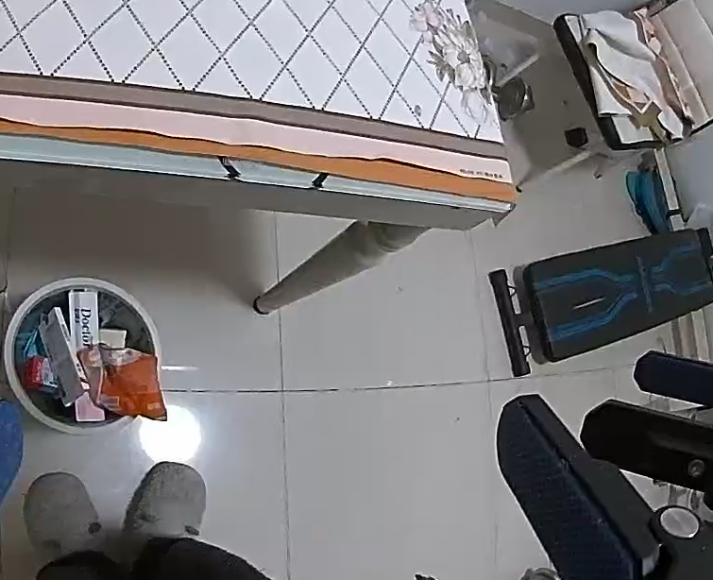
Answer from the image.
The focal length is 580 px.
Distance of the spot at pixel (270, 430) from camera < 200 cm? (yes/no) yes
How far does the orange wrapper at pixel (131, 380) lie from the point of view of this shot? approximately 71.5 cm
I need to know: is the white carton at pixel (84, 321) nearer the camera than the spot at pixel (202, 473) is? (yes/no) yes
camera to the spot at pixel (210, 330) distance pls approximately 106.3 cm
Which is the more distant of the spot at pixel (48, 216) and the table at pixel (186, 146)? the spot at pixel (48, 216)
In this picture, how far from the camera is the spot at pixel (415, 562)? approximately 115.8 cm
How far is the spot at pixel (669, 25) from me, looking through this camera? approximately 137.2 cm
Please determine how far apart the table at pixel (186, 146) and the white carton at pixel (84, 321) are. approximately 41.0 cm
